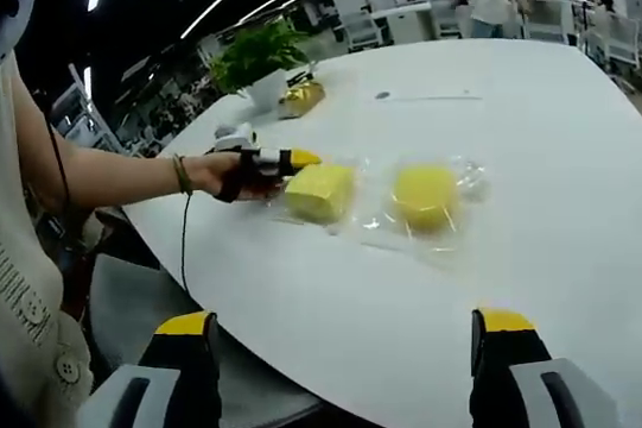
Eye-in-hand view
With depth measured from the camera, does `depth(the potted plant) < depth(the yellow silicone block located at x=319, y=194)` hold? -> no
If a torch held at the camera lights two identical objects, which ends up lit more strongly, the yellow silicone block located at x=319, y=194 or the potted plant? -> the yellow silicone block
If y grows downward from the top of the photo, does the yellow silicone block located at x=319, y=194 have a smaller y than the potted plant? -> no
